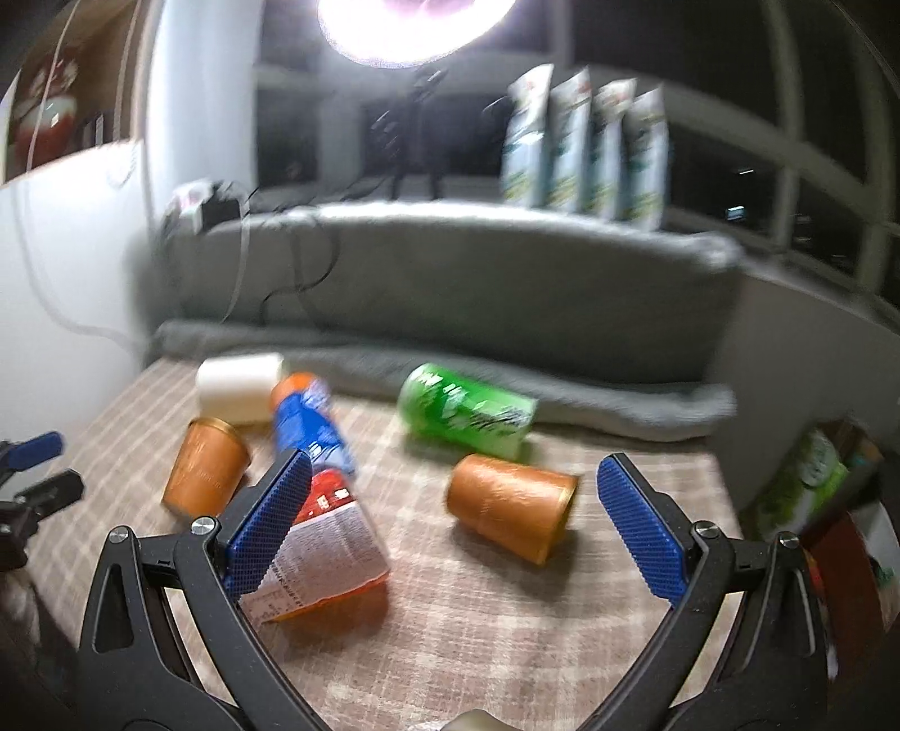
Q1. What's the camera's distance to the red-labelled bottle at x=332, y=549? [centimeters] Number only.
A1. 16.7

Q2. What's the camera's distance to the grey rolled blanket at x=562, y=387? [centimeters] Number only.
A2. 33.9

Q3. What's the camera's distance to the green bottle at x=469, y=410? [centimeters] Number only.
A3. 30.0

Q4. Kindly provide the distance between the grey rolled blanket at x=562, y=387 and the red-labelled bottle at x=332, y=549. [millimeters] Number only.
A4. 261

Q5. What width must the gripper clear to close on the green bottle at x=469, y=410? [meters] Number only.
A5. 0.062

